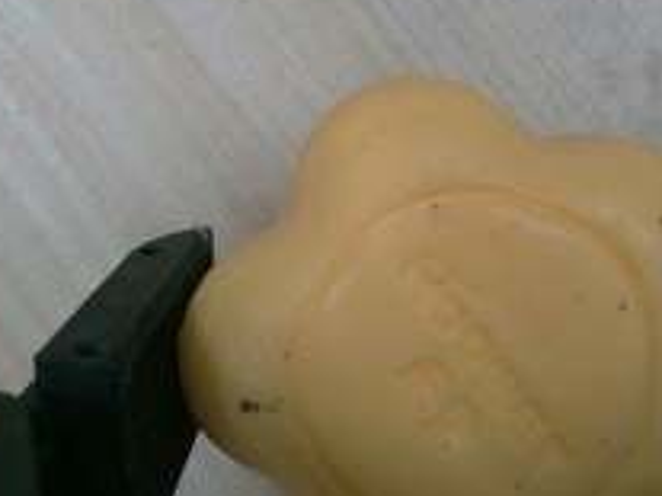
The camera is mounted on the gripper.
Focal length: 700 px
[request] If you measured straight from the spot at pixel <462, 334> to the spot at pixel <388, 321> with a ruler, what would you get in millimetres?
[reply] 7
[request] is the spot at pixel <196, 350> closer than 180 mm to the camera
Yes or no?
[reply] yes
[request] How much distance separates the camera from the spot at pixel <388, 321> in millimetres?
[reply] 69
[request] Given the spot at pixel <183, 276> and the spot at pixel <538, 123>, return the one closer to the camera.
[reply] spot at pixel <183, 276>
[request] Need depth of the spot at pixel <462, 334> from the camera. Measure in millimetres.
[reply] 69
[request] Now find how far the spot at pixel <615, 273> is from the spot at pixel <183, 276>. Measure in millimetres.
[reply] 49
